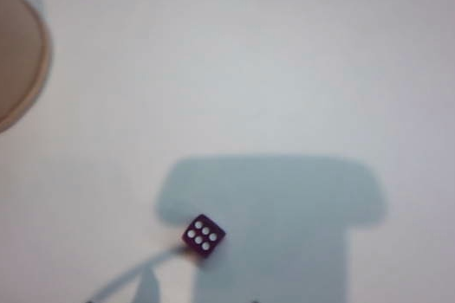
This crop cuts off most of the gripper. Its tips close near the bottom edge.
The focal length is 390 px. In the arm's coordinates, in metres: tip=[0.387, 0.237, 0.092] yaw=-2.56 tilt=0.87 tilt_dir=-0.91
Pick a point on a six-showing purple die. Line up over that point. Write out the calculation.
Six-showing purple die: at (203, 235)
Spot straight below the gripper: (197, 293)
Gap right in the picture ≈ 0.003 m
Gap up in the picture ≈ 0.019 m
Picture right, in the arm's axes = (cos(yaw), sin(yaw)) = (cos(-2.56), sin(-2.56)) = (-0.836, -0.549)
Picture up, in the arm's axes = (-sin(yaw), cos(yaw)) = (0.549, -0.836)
Move = gap right × picture right + gap up × picture up = 0.003 × (-0.836, -0.549) + 0.019 × (0.549, -0.836) = (0.008, -0.018) m
Target = tip + move = (0.387, 0.237) + (0.008, -0.018) = (0.395, 0.219) m
Distance to move = √(0.008² + (-0.018)²) = 0.01970 m
Lined up before the move (within 0.02 m)? 0.01970 < 0.02, so yes
